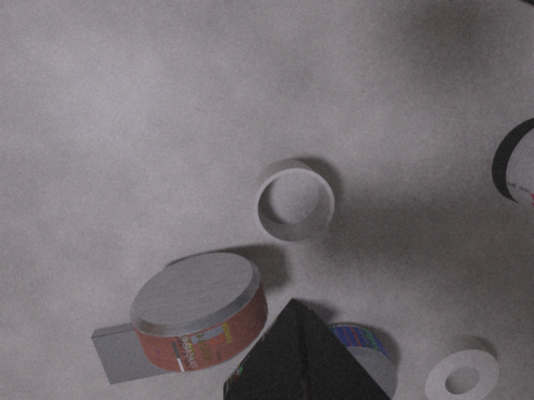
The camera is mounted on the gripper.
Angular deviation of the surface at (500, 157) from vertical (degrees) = 0
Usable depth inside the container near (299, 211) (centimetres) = 2.7
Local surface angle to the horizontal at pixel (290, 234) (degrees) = 87
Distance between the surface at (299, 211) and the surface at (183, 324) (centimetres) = 11.3
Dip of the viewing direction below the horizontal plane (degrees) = 70
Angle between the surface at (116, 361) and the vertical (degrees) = 90
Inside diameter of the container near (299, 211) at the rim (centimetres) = 4.8
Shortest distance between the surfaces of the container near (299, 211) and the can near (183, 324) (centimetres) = 2.1
